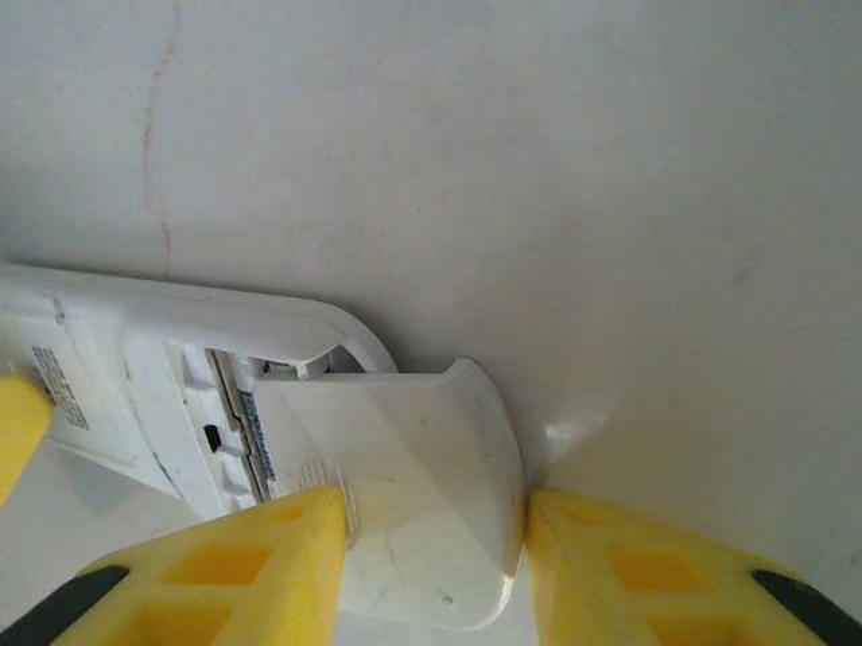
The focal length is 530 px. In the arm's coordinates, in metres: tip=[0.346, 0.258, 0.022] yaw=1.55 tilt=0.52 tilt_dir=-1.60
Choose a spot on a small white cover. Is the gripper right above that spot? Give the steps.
Small white cover: pixel (404, 498)
Spot straight below the gripper: (436, 512)
Gap right in the picture ≈ -0.002 m
Gap up in the picture ≈ 0.008 m
Picture right, in the arm's axes = (cos(yaw), sin(yaw)) = (cos(1.55), sin(1.55)) = (0.021, 1.000)
Picture up, in the arm's axes = (-sin(yaw), cos(yaw)) = (-1.000, 0.021)
Move = gap right * picture right + gap up * picture up = -0.002 * (0.021, 1.000) + 0.008 * (-1.000, 0.021) = (-0.008, -0.002) m
Goal = tip + move = (0.346, 0.258) + (-0.008, -0.002) = (0.338, 0.256) m
Distance to move = sqrt((-0.008)^2 + (-0.002)^2) = 0.008 m
Lined up (within 0.02 m)? 0.008 < 0.02, so yes
